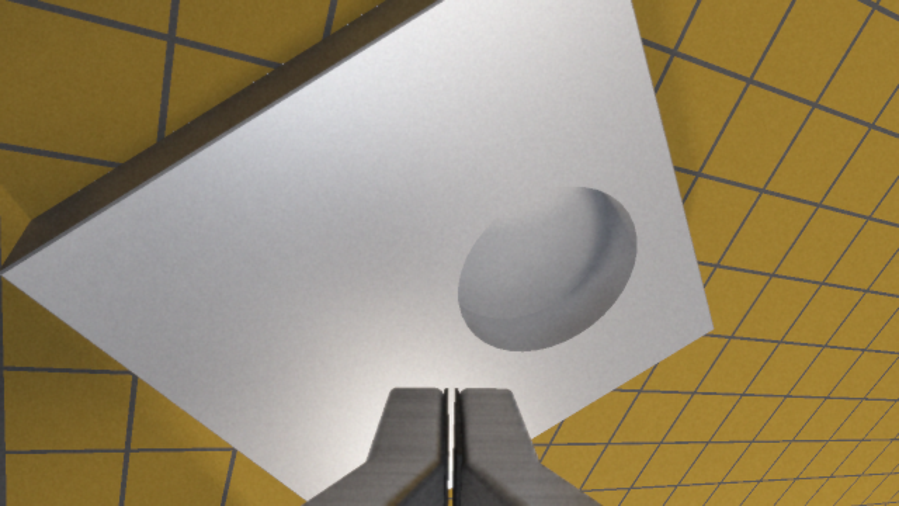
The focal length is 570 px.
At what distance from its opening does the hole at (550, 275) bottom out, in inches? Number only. 0.5
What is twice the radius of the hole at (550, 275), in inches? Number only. 1.8
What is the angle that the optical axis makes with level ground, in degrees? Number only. 54
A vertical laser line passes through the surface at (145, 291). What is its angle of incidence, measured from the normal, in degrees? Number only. 0
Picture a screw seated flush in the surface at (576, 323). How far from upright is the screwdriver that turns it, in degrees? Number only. 90
